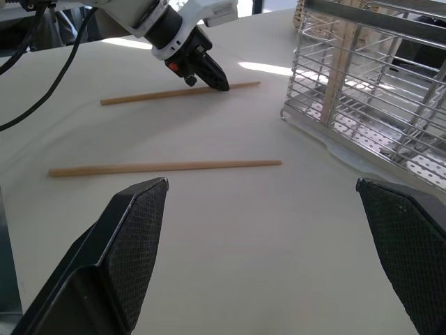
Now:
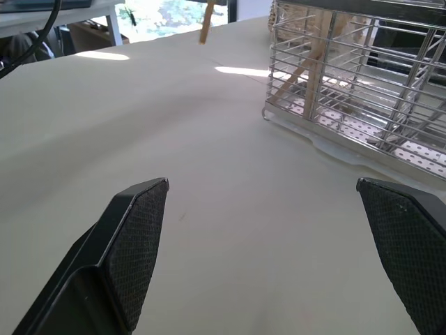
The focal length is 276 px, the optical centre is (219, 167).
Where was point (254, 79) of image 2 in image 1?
[276, 78]
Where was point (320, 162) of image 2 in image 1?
[333, 168]
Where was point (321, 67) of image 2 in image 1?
[342, 76]
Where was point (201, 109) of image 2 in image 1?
[222, 105]
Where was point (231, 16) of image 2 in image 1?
[256, 5]
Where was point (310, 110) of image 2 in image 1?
[327, 116]
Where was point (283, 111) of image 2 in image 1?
[301, 114]
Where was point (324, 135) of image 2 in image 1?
[338, 141]
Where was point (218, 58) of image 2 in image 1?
[242, 52]
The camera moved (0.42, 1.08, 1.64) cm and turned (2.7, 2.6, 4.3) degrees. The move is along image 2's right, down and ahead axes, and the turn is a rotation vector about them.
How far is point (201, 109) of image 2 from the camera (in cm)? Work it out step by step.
In image 1: (222, 105)
Lens distortion: small
Without the rotation = (222, 105) rotated by (-2.7, -2.6, -4.3) degrees = (205, 119)
Parallax in y = 119 − 109 = 10 px
Pixels from centre = 119 − 167 = -48 px
Depth = (focal length × move down − pixels from centre × move ahead) / parallax = (276 × 1.08 − (-48) × 1.64) / 10 = (298.08 − (-78.72)) / 10 = 376.8 / 10 = 37.7 cm
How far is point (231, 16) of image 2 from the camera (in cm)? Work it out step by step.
In image 1: (256, 5)
Lens distortion: small
Without the rotation = (256, 5) rotated by (-2.7, -2.6, -4.3) degrees = (231, 21)
Parallax in y = 21 − 16 = 5 px, too small to triangulate
Estimated depth ≈ 106.5 cm
